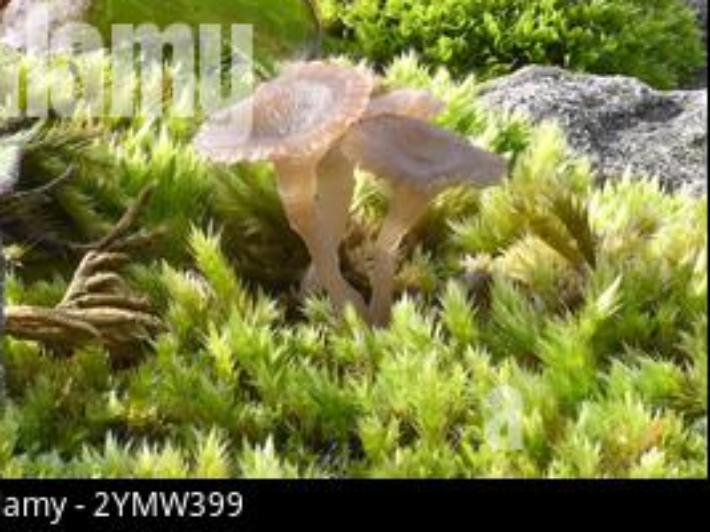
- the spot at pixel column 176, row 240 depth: 0.329 metres
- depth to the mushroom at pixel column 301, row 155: 0.296 metres
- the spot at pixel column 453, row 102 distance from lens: 0.351 metres
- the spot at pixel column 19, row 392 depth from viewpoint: 0.307 metres
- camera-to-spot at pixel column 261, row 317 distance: 0.311 metres
